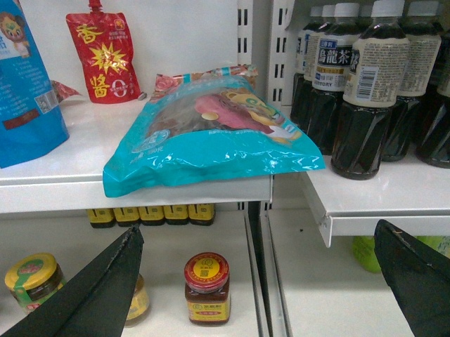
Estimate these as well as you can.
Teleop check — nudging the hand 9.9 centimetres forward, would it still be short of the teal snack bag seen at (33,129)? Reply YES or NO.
YES.
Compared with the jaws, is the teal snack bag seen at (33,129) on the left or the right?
left
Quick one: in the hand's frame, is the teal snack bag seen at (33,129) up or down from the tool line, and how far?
Down 5.0 centimetres.
